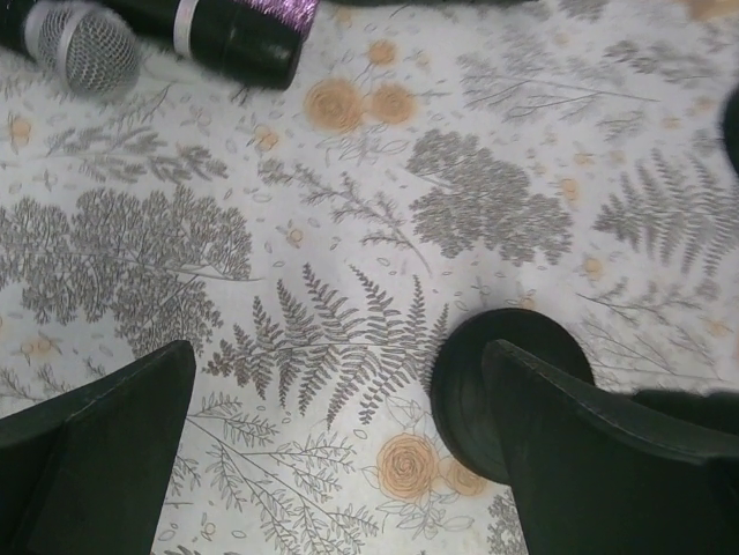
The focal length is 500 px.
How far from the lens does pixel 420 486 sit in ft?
1.009

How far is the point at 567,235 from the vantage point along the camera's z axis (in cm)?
36.0

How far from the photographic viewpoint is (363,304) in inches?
12.49

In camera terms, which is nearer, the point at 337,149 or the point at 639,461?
the point at 639,461

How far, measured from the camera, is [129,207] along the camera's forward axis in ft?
0.961

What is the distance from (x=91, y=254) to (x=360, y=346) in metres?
0.170

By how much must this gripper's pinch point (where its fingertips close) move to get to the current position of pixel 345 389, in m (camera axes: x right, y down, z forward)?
(-0.006, 0.049, 0.157)

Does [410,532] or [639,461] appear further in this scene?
[410,532]

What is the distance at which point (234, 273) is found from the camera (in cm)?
30.1

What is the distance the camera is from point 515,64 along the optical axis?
37.4 cm

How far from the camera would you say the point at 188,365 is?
142 mm

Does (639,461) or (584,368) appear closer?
(639,461)

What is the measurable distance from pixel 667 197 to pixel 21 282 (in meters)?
0.446

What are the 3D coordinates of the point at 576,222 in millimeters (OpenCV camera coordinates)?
(150, -39, 364)

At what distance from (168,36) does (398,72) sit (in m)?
0.153

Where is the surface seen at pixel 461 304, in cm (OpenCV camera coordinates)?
(6.1, 1.8, 33.3)

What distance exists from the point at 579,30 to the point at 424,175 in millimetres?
183

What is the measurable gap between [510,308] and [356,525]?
0.167 meters

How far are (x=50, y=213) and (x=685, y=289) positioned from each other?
17.15 inches

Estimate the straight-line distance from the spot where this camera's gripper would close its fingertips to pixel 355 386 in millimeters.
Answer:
166

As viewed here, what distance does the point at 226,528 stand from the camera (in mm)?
277

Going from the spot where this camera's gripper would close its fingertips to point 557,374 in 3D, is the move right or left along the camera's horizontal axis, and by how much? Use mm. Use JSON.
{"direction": "right", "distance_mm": 51}

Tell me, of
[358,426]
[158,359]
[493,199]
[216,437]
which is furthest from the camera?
[493,199]

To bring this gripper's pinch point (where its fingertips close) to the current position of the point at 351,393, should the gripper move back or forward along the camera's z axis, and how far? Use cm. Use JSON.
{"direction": "forward", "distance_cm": 15.8}

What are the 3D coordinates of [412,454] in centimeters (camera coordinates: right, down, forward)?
(2.7, 11.1, 30.9)

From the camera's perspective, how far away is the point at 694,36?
420 millimetres

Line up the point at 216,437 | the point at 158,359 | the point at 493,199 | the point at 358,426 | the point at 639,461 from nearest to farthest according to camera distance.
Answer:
1. the point at 639,461
2. the point at 158,359
3. the point at 216,437
4. the point at 358,426
5. the point at 493,199
